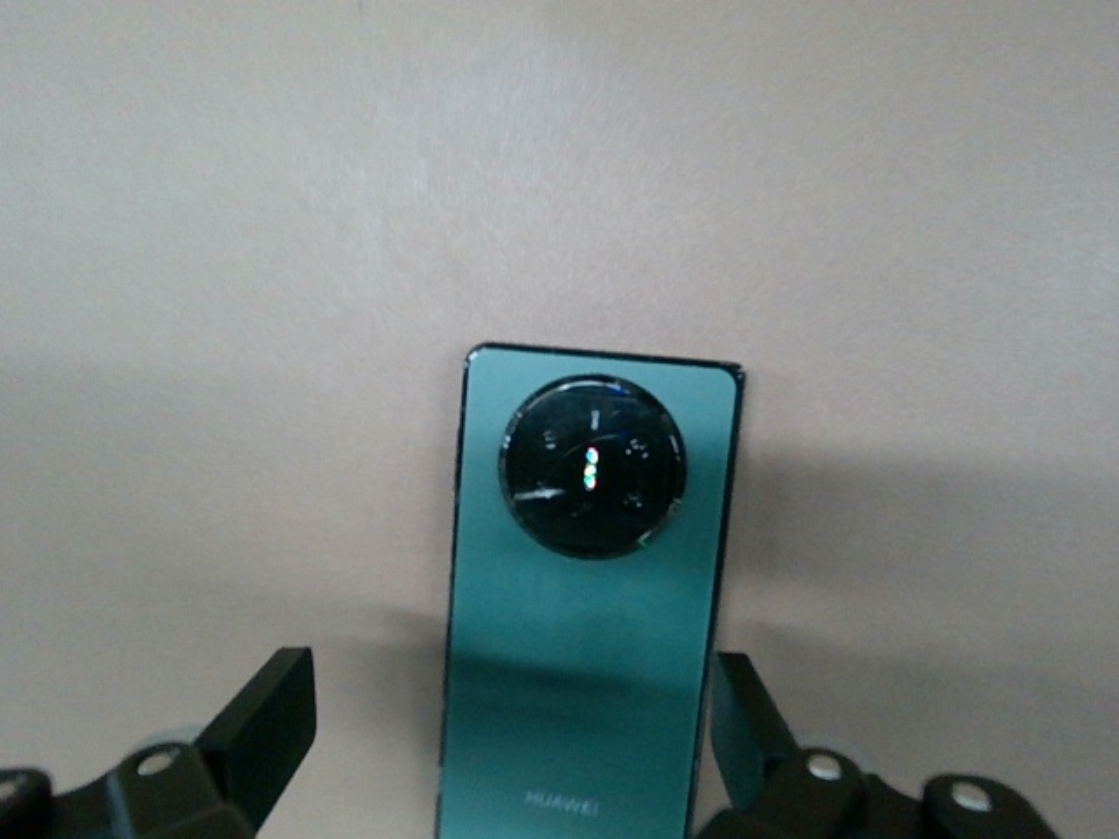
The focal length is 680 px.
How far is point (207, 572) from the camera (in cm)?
19.9
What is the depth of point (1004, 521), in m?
0.172
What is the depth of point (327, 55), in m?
0.180
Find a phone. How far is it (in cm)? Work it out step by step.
Location: (597, 455)
Endpoints: (451, 589), (714, 611)
Apparent span = √((714 − 451)² + (611 − 589)²) = 264 px
Actual span ≈ 6.8 cm
Depth = focal length × actual span / apparent span = 680 × 6.8 / 264 = 17.5 cm
